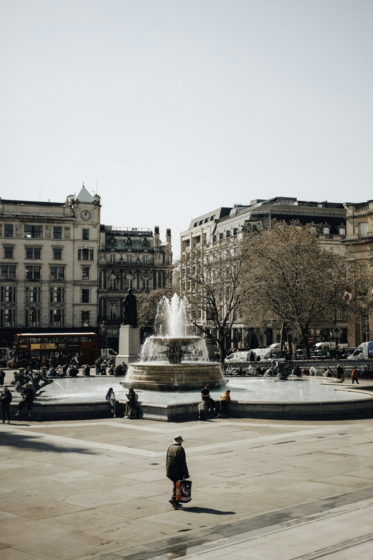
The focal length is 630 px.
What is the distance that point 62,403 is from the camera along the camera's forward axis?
24484 millimetres

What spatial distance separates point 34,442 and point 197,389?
12987 mm

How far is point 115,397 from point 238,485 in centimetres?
1606

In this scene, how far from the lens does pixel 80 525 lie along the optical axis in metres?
10.8

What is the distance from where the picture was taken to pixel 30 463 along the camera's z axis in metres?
15.9

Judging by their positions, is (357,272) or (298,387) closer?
(298,387)

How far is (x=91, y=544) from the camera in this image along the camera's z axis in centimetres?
980

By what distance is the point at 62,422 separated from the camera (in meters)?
23.5

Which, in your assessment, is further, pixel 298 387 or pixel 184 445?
pixel 298 387

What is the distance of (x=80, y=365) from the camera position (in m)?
61.7

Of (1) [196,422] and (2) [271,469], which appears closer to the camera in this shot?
(2) [271,469]

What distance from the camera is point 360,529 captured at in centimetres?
1019

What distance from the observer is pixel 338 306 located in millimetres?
56719

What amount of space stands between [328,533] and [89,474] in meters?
6.50

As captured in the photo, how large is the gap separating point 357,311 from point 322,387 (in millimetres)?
26829

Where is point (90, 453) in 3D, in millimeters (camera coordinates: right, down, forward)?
(-2643, 4796, 17266)

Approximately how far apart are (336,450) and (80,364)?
4678 centimetres

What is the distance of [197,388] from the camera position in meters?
31.1

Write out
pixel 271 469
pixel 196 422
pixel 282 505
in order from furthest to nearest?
1. pixel 196 422
2. pixel 271 469
3. pixel 282 505

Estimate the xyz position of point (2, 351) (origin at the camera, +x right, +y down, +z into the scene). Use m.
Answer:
(-22.81, 8.90, 77.44)

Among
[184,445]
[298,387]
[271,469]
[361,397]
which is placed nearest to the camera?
[271,469]

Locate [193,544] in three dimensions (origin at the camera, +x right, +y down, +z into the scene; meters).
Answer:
(0.11, 4.15, 9.80)

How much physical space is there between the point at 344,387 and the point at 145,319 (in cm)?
4795
